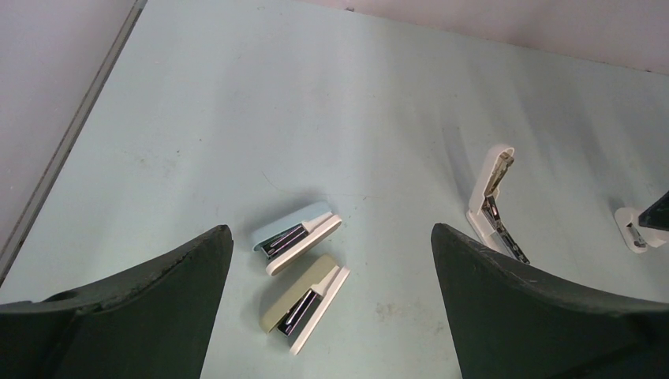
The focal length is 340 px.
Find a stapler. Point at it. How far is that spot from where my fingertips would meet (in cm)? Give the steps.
Where the fingertips would meet: at (331, 230), depth ≈ 14.9 cm
Stapler: at (308, 298), depth ≈ 35.3 cm
Ahead = object depth − fingertip depth = 35.3 − 14.9 = 20.4 cm
Right of the fingertips ≈ -2.8 cm
Down from the fingertips ≈ 9.4 cm
Total distance = √(ahead² + right² + down²) = √(20.4² + (-2.8)² + 9.4²) = 22.6 cm
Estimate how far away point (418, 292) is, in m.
0.403
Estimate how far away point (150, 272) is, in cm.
9.1
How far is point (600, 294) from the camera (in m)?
0.072
